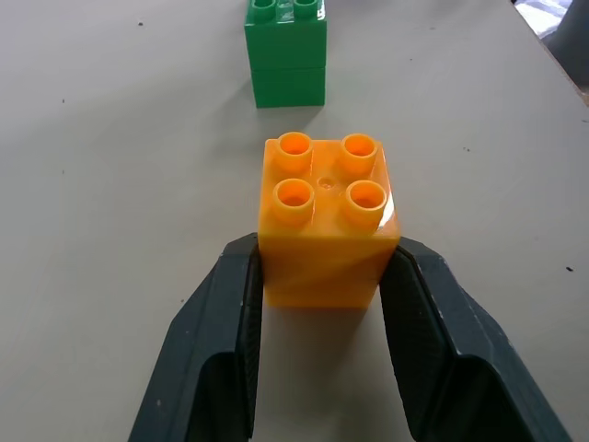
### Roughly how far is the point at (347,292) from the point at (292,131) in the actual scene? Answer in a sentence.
A straight line from the point at (347,292) to the point at (292,131) would be 9.0 cm long.

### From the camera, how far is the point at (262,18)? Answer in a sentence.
Measured from the camera, the point at (262,18) is 14.7 cm away.

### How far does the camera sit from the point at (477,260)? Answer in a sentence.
Looking through the camera, the point at (477,260) is about 11.2 cm away.

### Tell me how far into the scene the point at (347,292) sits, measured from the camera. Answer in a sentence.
The depth of the point at (347,292) is 10.3 cm.

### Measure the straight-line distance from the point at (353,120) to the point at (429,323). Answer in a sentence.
A string stretched from the point at (353,120) to the point at (429,323) would measure 12.1 cm.

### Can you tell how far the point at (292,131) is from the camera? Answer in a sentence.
The camera sees the point at (292,131) at a depth of 16.7 cm.

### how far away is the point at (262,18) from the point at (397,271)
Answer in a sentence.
The distance from the point at (397,271) to the point at (262,18) is 11.9 cm.

